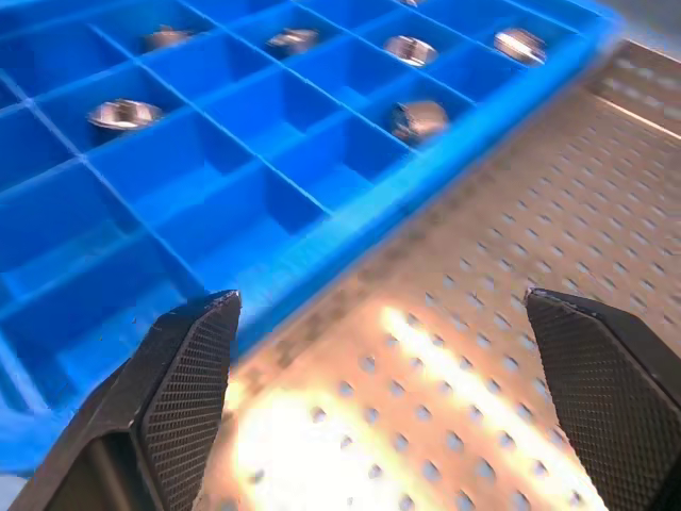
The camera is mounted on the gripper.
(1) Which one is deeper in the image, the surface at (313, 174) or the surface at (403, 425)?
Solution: the surface at (313, 174)
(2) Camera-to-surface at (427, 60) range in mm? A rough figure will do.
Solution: 286 mm
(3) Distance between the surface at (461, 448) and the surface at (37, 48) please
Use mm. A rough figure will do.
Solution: 314 mm
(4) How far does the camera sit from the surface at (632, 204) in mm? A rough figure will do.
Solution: 266 mm
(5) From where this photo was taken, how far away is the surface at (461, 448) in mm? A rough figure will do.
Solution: 175 mm
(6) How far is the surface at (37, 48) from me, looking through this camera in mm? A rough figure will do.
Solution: 244 mm
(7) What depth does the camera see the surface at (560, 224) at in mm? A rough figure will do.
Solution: 251 mm
